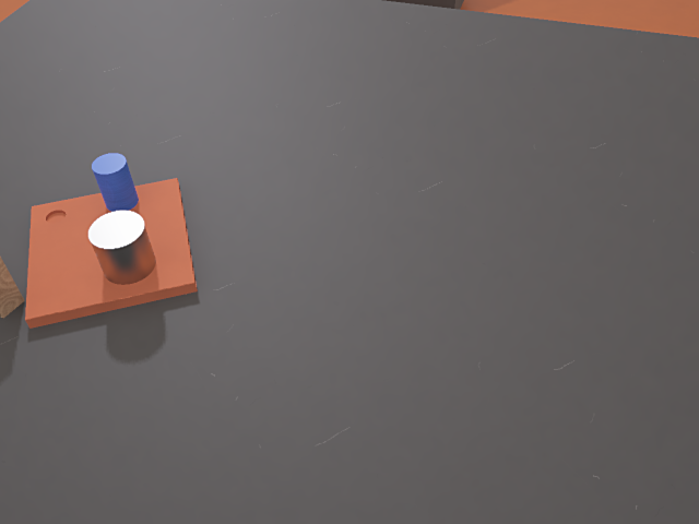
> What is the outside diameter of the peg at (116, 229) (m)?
0.05
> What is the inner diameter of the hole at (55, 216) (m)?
0.02
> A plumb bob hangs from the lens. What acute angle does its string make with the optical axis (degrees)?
44
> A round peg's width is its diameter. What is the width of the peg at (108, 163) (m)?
0.03
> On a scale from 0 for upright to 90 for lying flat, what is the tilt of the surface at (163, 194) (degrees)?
90
